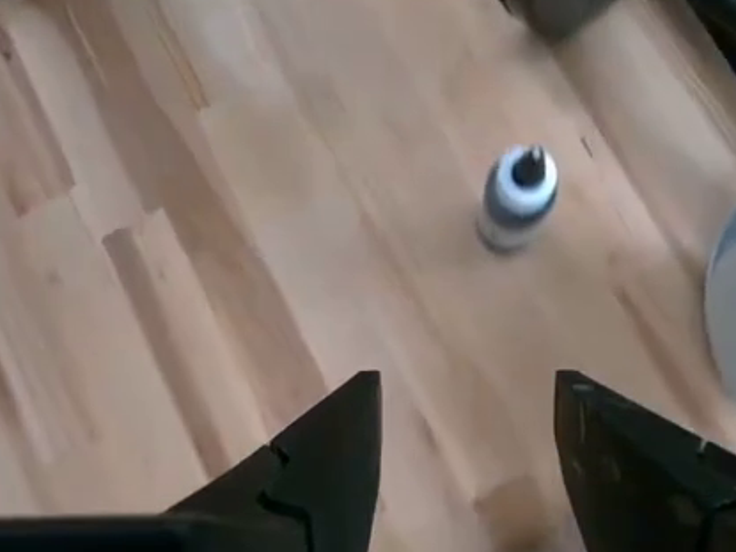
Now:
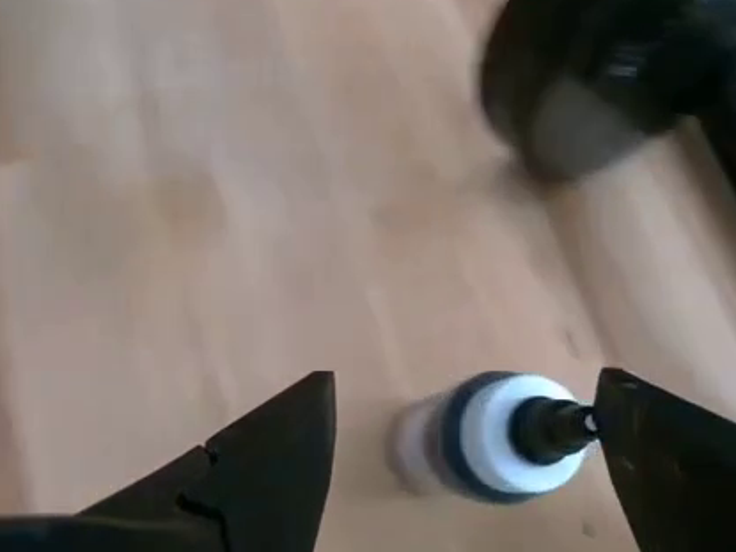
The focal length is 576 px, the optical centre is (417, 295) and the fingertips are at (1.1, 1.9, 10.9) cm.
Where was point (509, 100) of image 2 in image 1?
out of view
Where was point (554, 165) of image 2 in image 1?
[556, 26]
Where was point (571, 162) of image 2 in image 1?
[568, 20]
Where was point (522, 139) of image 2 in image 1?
[529, 10]
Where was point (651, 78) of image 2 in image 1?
out of view
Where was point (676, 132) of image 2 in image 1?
out of view
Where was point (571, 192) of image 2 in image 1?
[572, 43]
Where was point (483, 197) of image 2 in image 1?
[510, 63]
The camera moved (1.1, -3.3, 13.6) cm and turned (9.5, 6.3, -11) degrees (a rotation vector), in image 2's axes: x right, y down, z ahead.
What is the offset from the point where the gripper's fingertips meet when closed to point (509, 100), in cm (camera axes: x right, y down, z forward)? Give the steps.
Same point in image 1: out of view, so can't triangulate
Depth ≈ 20.3 cm
Right of the camera = (x - centre x) × depth / focal length = (509 - 417) × 20.3 / 576 = 3.2 cm
Down from the camera = (y - centre y) × depth / focal length = (100 - 295) × 20.3 / 576 = -6.9 cm
From the fingertips = (right, down, depth) - fingertips = (3.2, -6.9, 20.3) - (1.1, 1.9, 10.9) = (2.1, -8.8, 9.4) cm
Is that point where the fingertips would close? no
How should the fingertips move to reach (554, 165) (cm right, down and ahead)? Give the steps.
Same point in image 1: (556, 26)
Lens distortion: small
Corrected for the turn = (556, 26) rotated by (-9.5, -6.3, 11) degrees = (521, 162)
Parallax in x = 521 - 554 = -33 px
Pixels from centre = 521 - 417 = 104 px
Depth = (focal length × move right - pixels from centre × move ahead) / parallax = (576 × 1.1 - 104 × 13.6) / (-33) = (633.6 - 1414.4) / (-33) = -780.8 / (-33) = 23.7 cm
Right of the camera = (x - centre x) × depth / focal length = (554 - 417) × 23.7 / 576 = 5.6 cm
Down from the camera = (y - centre y) × depth / focal length = (165 - 295) × 23.7 / 576 = -5.3 cm
From the fingertips = (right, down, depth) - fingertips = (5.6, -5.3, 23.7) - (1.1, 1.9, 10.9) = (4.5, -7.2, 12.8) cm
Is that point where the fingertips would close? no
